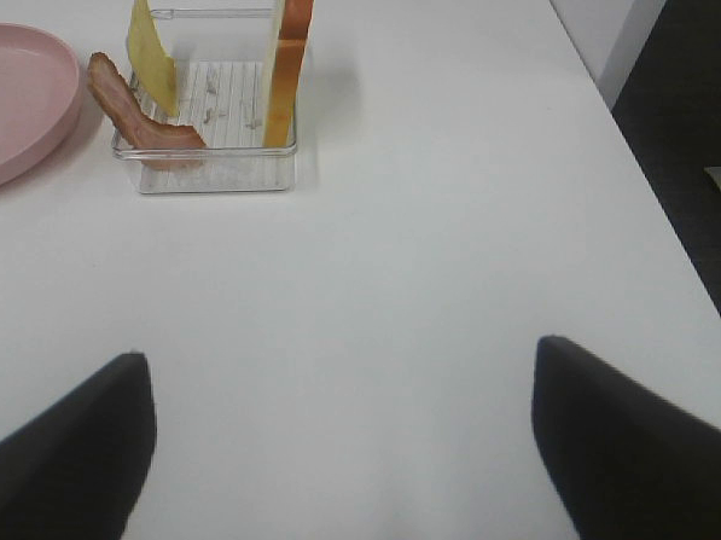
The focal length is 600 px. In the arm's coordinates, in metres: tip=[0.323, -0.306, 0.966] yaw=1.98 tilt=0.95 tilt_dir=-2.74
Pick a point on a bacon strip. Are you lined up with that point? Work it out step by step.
Bacon strip: at (145, 133)
Spot straight below the gripper: below the picture
Error right in the picture ≈ -0.129 m
Error up in the picture ≈ 0.268 m
Picture right, in the arm's axes = (cos(yaw), sin(yaw)) = (cos(1.98), sin(1.98)) = (-0.398, 0.917)
Picture up, in the arm's axes = (-sin(yaw), cos(yaw)) = (-0.917, -0.398)
Move = error right × picture right + error up × picture up = -0.129 × (-0.398, 0.917) + 0.268 × (-0.917, -0.398) = (-0.194, -0.225) m
New position = tip + move = (0.323, -0.306) + (-0.194, -0.225) = (0.129, -0.531) m
Length of the move = √((-0.194)² + (-0.225)²) = 0.297 m
Lined up (within 0.02 m)? 0.297 ≥ 0.02, so no
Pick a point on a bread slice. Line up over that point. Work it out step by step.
Bread slice: at (292, 10)
Spot straight below the gripper: below the picture
Error right in the picture ≈ -0.020 m
Error up in the picture ≈ 0.315 m
Picture right, in the arm's axes = (cos(yaw), sin(yaw)) = (cos(1.98), sin(1.98)) = (-0.398, 0.917)
Picture up, in the arm's axes = (-sin(yaw), cos(yaw)) = (-0.917, -0.398)
Move = error right × picture right + error up × picture up = -0.020 × (-0.398, 0.917) + 0.315 × (-0.917, -0.398) = (-0.281, -0.144) m
New position = tip + move = (0.323, -0.306) + (-0.281, -0.144) = (0.042, -0.450) m
Length of the move = √((-0.281)² + (-0.144)²) = 0.316 m
Lined up to begin with (within 0.02 m)? 0.316 ≥ 0.02, so no
